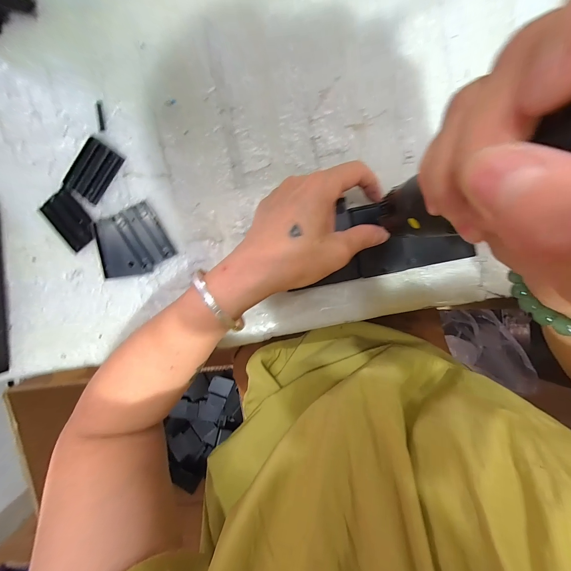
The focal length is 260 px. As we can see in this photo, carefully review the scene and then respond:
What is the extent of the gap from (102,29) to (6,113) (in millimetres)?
119

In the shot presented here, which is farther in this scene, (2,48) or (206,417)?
(206,417)

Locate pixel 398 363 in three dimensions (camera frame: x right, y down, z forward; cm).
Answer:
(10.0, 6.9, 23.5)

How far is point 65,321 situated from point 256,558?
262 mm

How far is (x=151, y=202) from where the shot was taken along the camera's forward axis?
248 mm

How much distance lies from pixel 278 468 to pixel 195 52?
342 mm

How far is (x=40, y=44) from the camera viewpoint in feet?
0.774

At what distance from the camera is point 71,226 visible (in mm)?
253

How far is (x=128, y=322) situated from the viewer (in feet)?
0.860

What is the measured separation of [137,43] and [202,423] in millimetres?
954

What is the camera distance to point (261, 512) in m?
0.153

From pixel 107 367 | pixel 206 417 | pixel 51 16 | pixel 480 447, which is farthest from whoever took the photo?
pixel 206 417

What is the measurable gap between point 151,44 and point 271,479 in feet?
1.193

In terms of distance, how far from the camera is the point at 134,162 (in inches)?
9.76

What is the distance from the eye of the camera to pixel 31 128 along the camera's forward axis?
0.247 meters

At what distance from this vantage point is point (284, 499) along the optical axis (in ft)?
0.524

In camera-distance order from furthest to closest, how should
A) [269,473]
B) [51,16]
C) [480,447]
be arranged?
[51,16], [269,473], [480,447]

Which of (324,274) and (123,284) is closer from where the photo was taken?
(324,274)

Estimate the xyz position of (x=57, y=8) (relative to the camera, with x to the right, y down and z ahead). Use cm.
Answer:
(-20.2, -24.6, 23.4)

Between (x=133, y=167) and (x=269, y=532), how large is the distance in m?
0.302

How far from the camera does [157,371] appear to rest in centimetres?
19.3

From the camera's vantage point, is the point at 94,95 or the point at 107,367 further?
the point at 94,95

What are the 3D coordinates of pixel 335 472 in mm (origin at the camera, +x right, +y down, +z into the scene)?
(29, 109, 153)
